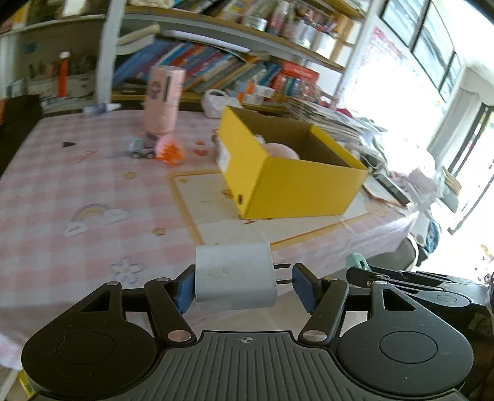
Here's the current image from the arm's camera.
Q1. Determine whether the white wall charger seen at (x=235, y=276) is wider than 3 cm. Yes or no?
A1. yes

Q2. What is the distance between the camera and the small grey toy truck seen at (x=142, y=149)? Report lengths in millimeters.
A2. Approximately 405 mm.

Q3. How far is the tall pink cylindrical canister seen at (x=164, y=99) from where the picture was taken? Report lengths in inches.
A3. Looks like 17.8 in.

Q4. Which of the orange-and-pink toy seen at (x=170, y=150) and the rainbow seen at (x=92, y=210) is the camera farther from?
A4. The orange-and-pink toy is further.

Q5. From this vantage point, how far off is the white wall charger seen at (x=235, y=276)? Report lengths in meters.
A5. Close to 0.123 m.

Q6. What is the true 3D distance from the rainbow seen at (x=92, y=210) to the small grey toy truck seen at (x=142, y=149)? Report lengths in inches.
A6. Somewhere around 6.8 in.

